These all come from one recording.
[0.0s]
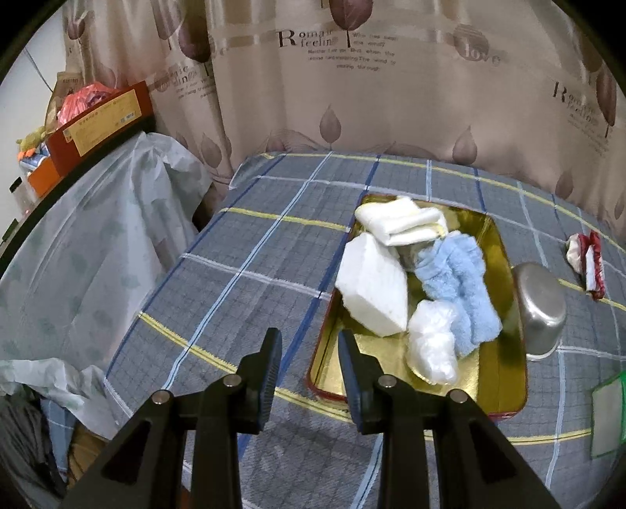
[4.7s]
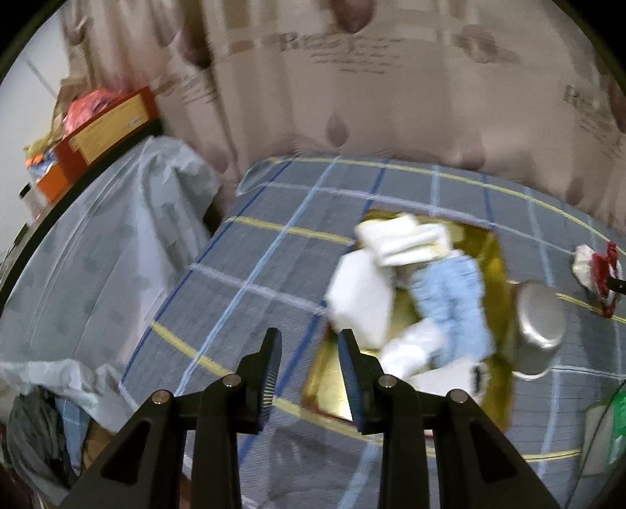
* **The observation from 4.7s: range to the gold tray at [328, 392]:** 20.2 cm
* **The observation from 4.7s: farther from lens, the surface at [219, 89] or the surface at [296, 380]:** the surface at [219, 89]
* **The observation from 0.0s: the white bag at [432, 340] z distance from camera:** 16.5 cm
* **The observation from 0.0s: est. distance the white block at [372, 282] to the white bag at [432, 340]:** 6.9 cm
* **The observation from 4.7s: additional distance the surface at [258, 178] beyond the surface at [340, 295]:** 28.2 cm
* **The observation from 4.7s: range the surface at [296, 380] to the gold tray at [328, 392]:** 3.4 cm
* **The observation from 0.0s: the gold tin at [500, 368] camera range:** 15.5 cm
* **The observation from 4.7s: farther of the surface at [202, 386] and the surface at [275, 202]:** the surface at [275, 202]
